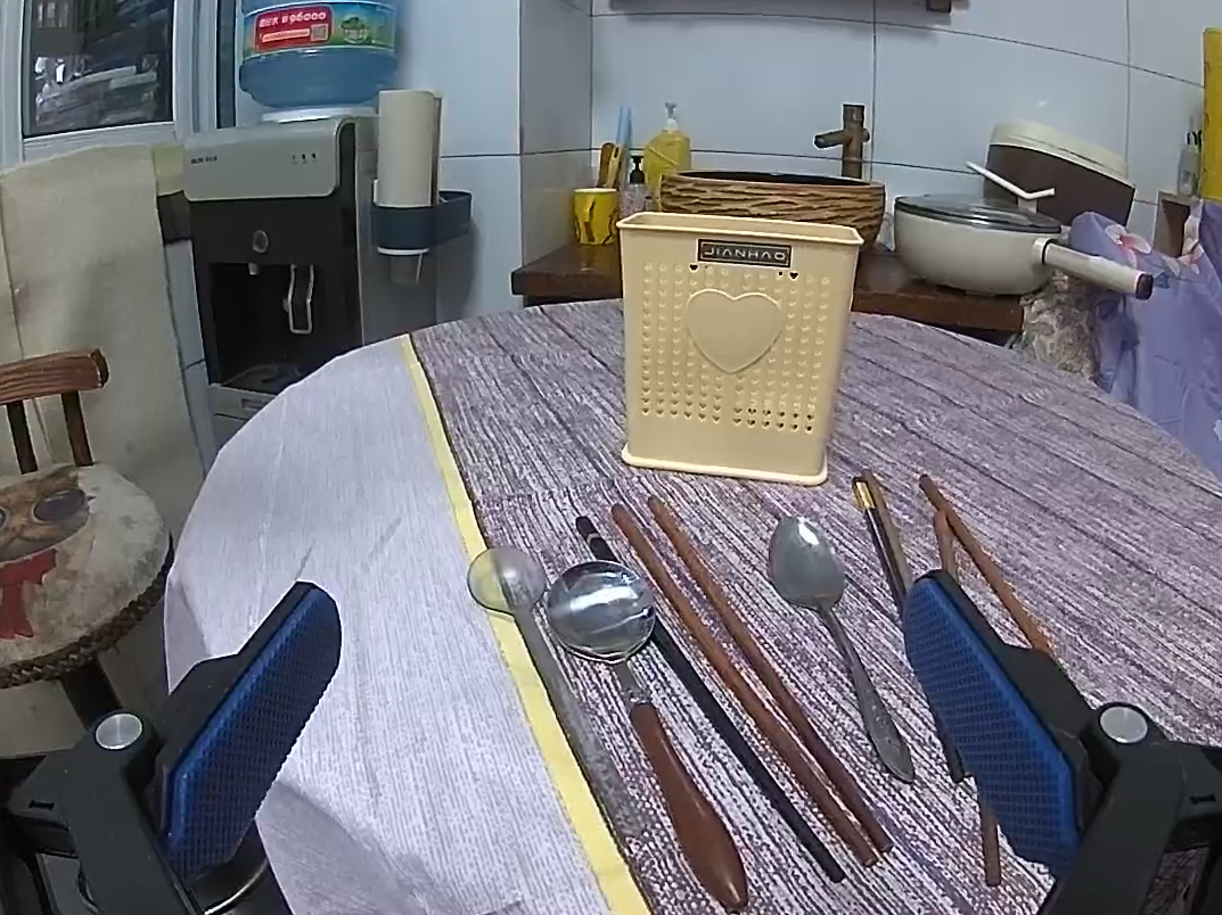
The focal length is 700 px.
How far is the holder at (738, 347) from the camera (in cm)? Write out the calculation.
True span ≈ 13.0 cm
Edges: (625, 336), (842, 357)
Span in the image = √((842 − 625)² + (357 − 336)²) = 218 px
Distance from the camera = focal length × true span ÷ span in the image = 700 × 13.0 ÷ 218 = 41.7 cm
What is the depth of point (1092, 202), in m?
1.002
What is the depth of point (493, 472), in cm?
43.4
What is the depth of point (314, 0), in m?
0.830
